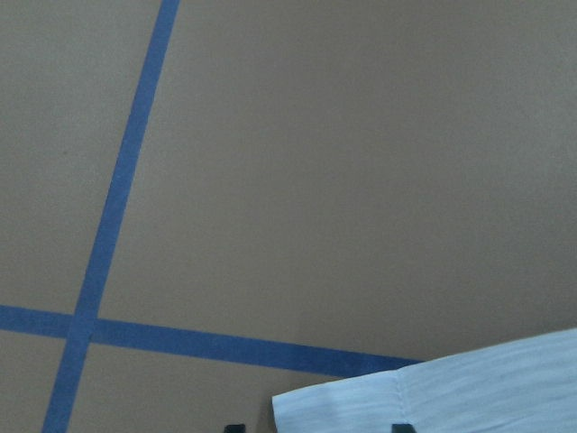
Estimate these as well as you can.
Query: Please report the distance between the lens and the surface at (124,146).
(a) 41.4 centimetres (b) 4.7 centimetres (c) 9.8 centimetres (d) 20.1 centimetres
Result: d
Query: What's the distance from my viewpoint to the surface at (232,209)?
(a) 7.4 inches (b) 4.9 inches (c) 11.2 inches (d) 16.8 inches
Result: a
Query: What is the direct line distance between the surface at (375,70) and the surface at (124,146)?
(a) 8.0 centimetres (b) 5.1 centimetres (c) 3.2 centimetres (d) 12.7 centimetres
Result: d
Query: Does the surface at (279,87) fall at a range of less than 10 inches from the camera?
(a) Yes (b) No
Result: a
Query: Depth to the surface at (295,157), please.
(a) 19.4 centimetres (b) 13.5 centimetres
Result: a
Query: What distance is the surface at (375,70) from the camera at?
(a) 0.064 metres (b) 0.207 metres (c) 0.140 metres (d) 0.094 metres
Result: b
